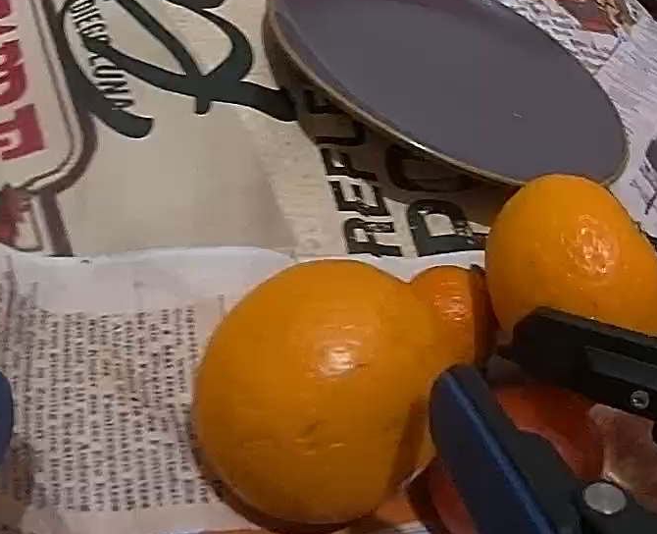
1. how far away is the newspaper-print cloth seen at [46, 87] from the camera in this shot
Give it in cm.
21.9
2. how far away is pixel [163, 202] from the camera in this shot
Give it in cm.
20.3
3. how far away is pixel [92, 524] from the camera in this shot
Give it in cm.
13.7
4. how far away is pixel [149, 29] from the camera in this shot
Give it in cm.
25.6
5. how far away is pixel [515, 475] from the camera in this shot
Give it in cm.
8.6
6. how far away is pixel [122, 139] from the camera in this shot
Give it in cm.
21.2
